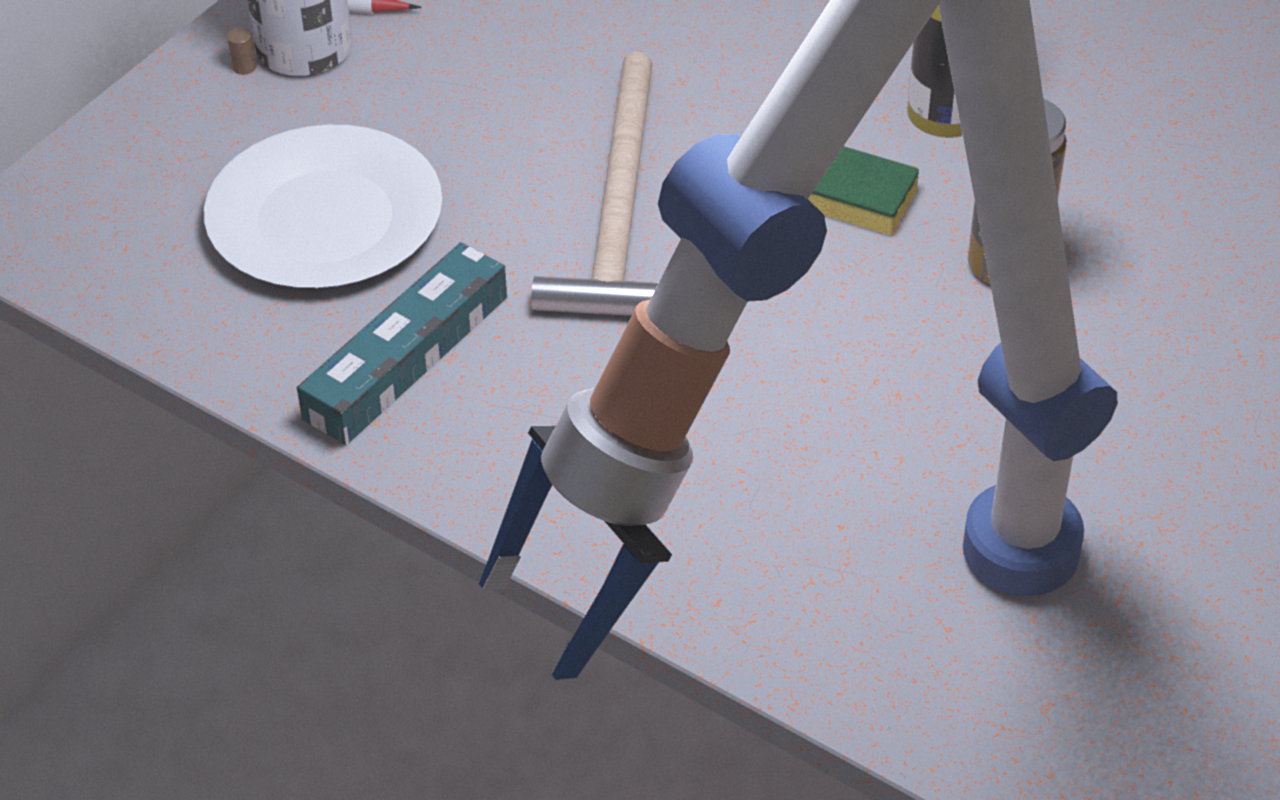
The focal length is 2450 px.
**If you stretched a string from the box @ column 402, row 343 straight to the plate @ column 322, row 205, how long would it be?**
Roughly 0.7 ft.

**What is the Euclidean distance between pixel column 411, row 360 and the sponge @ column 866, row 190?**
Roughly 1.3 ft.

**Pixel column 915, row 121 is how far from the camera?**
Roughly 6.6 ft.

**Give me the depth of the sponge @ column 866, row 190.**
Roughly 6.3 ft.

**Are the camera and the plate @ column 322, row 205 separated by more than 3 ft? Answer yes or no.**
Yes.

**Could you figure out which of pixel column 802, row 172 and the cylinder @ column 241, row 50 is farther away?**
The cylinder @ column 241, row 50.

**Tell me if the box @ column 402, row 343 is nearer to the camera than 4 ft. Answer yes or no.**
No.

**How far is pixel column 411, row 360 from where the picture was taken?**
Roughly 5.9 ft.

